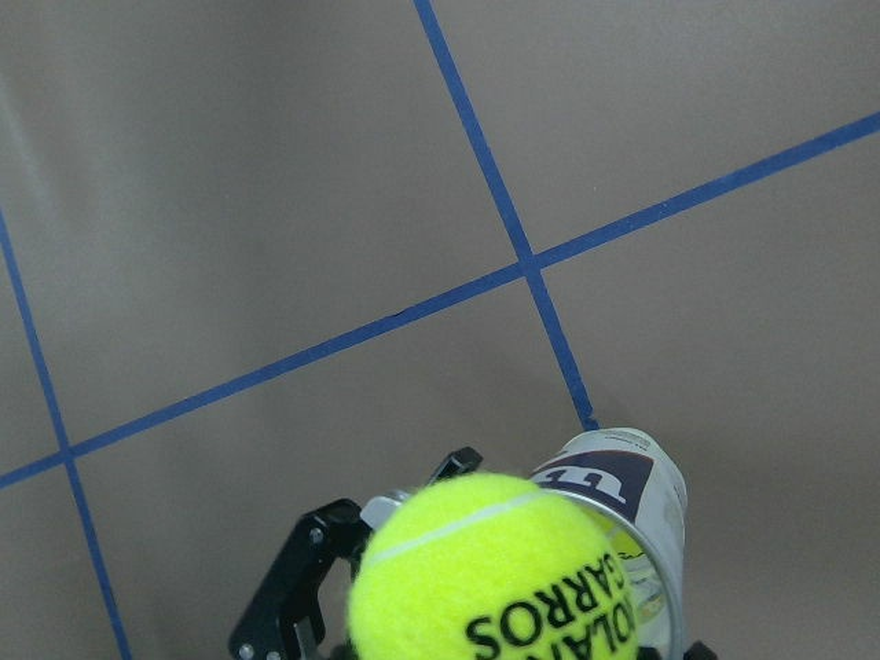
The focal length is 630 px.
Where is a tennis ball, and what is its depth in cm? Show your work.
Position in the image: (487, 567)
Edge pixels: (360, 566), (622, 566)
Apparent size = 622 - 360 = 262 px
True size ≈ 5.6 cm
Depth = focal length × true size / apparent size = 630 × 5.6 / 262 = 13.5 cm
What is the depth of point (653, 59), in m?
0.384
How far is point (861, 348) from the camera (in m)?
0.352
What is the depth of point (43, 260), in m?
0.521
